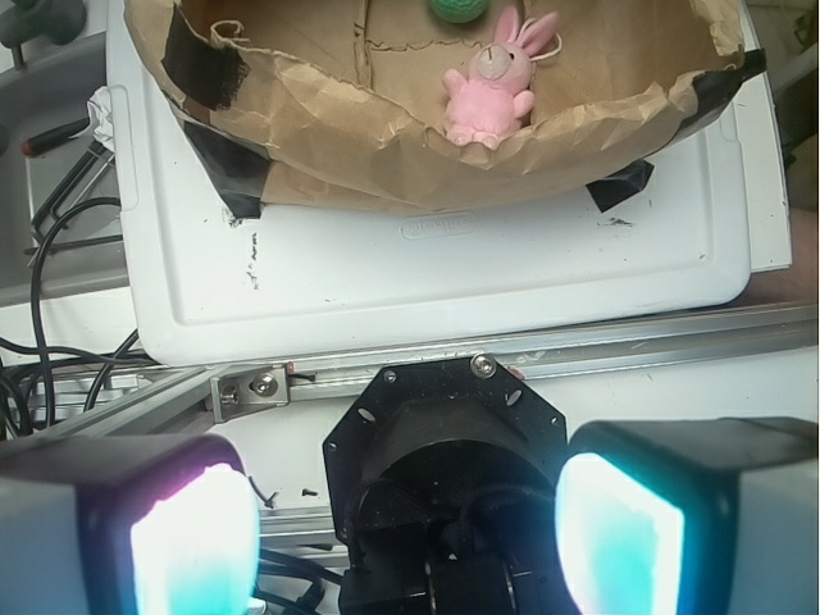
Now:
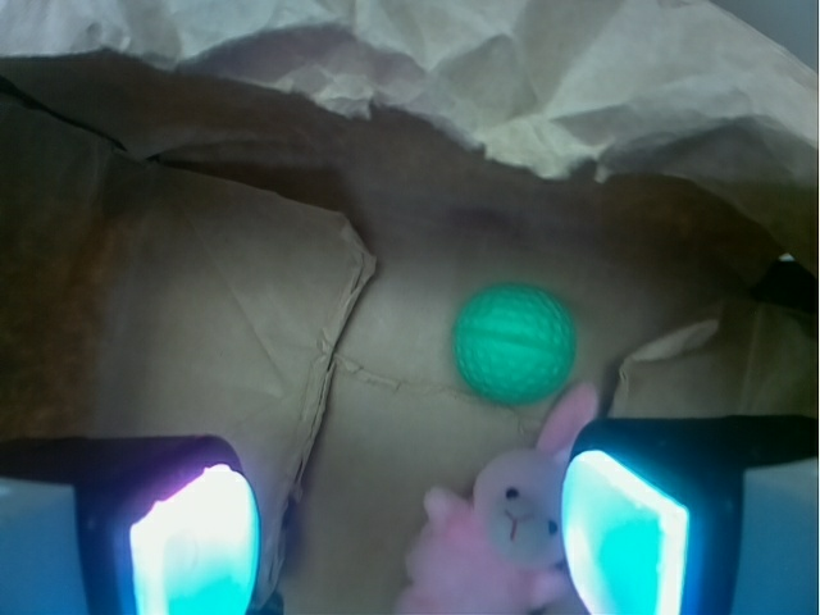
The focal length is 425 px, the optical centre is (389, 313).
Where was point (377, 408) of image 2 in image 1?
[399, 61]
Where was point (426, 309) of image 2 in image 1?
[408, 1]
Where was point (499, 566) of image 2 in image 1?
[489, 91]
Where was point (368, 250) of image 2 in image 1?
out of view
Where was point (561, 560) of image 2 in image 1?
[525, 77]
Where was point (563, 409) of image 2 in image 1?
[498, 20]
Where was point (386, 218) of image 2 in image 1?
out of view
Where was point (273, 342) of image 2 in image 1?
[329, 44]
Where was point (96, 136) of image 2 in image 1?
out of view
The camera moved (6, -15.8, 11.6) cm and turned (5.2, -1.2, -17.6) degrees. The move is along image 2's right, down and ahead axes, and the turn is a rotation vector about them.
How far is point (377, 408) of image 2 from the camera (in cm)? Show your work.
In image 1: (399, 61)
Lens distortion: small
Corrected for the turn = (399, 61) rotated by (-5.2, 1.2, 17.6) degrees = (474, 125)
Shift in y = 125 - 408 = -283 px
Pixels from centre = 125 - 313 = -188 px
Depth = (focal length * move down - pixels from centre * move ahead) / shift = (425 * (-15.8) - (-188) * 11.6) / (-283) = (-6715 - (-2180.8)) / (-283) = -4534.2 / (-283) = 16.0 cm
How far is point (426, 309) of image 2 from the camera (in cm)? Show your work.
In image 1: (408, 1)
Lens distortion: too large to triangulate
Estimated depth: about 15.4 cm
